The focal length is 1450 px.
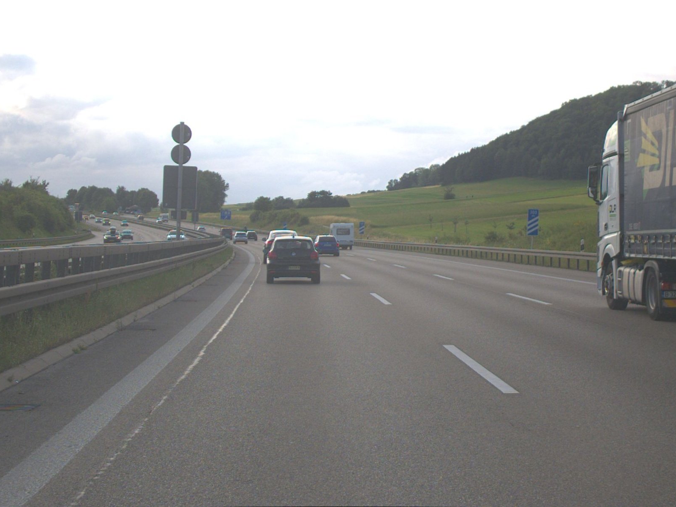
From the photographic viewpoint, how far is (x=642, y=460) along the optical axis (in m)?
9.96

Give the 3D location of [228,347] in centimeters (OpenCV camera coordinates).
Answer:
(-147, 125, 1950)

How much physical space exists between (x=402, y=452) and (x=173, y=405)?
10.8 feet

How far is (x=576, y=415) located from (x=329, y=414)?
2.12m

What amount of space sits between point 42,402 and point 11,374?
1.46 m

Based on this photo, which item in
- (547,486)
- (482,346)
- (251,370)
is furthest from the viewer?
(482,346)

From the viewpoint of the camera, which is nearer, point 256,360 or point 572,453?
point 572,453

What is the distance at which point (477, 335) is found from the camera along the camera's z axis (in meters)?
22.2

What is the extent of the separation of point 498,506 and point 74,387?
6989 mm

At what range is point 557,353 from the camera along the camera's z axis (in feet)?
62.4

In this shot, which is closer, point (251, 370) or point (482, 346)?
point (251, 370)

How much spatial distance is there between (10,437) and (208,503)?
2.98 meters

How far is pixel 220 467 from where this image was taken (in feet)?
31.3

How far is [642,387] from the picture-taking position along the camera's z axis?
14.7m

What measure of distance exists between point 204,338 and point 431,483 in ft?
40.3

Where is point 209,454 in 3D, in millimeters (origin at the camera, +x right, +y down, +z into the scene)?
(-900, 1398, 10119)

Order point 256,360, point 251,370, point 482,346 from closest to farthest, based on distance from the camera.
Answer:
point 251,370 → point 256,360 → point 482,346

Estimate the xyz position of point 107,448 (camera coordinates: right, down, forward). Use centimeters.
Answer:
(-165, 139, 1032)

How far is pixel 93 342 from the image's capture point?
18.9 m

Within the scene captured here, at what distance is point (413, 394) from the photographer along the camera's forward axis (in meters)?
14.0

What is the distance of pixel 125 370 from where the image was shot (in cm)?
1614

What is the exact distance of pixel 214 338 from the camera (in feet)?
69.9

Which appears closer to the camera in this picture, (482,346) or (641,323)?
(482,346)
